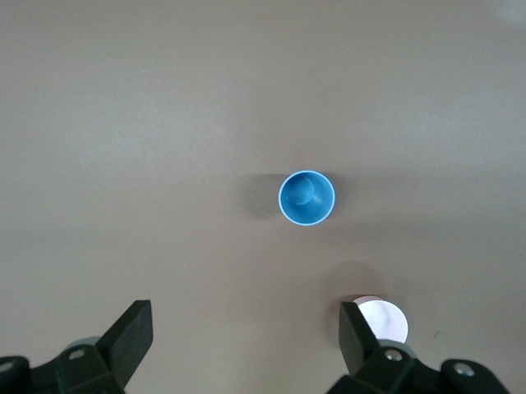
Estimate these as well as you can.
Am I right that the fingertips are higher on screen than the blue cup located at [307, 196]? no
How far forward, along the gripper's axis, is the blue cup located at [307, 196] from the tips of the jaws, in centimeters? 41.7 centimeters
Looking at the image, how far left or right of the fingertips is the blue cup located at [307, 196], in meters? right 0.086 meters
